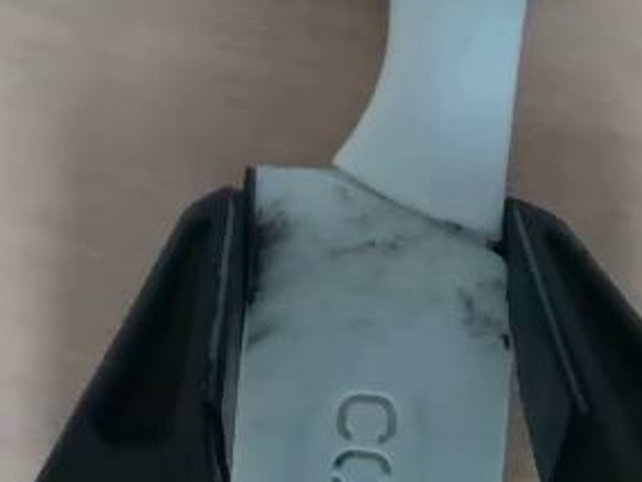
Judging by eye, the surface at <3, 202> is 6 in from the camera.
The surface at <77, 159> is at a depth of 6 in.
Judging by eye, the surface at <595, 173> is 6 in from the camera.
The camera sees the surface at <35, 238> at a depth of 6 in.
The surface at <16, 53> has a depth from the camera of 6 in.
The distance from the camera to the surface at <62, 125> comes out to 6 in.
